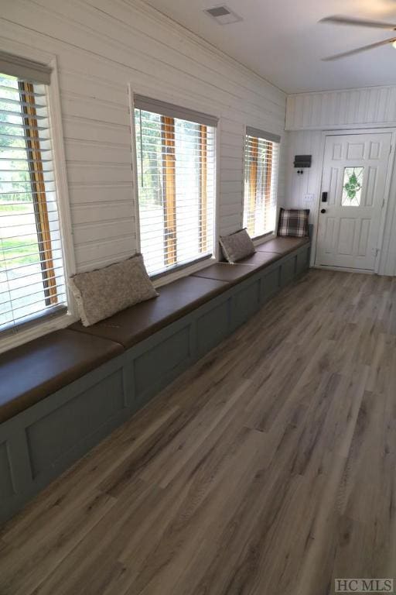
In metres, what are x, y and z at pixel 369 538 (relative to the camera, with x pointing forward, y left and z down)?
(1.59, -0.73, 1.02)

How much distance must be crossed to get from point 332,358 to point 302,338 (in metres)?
0.44

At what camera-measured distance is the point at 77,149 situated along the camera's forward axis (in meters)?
2.33

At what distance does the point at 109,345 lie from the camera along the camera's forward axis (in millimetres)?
2123

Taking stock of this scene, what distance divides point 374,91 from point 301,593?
226 inches

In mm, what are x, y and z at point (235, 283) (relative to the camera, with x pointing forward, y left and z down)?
(3525, -352, -134)

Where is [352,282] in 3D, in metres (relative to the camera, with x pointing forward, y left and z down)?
(5.46, -2.24, -0.22)

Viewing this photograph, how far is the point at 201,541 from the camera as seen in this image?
159 cm

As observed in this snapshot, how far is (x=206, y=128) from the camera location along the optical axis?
3756 mm

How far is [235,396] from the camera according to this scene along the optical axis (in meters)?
2.65

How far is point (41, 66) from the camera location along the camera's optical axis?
6.62ft

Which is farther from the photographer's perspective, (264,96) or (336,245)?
(336,245)

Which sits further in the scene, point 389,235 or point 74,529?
point 389,235

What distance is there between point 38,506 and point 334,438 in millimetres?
1631

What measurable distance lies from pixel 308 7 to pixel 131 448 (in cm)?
329

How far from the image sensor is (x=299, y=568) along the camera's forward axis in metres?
1.48

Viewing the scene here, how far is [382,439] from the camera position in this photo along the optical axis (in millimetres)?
2207

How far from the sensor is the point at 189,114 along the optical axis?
3332 mm

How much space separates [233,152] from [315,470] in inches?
135

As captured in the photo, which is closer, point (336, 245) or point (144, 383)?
point (144, 383)

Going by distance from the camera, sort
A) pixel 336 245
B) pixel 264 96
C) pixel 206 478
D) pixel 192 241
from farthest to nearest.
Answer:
pixel 336 245, pixel 264 96, pixel 192 241, pixel 206 478

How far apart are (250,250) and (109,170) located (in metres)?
2.42

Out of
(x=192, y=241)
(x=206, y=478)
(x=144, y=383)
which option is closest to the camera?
(x=206, y=478)
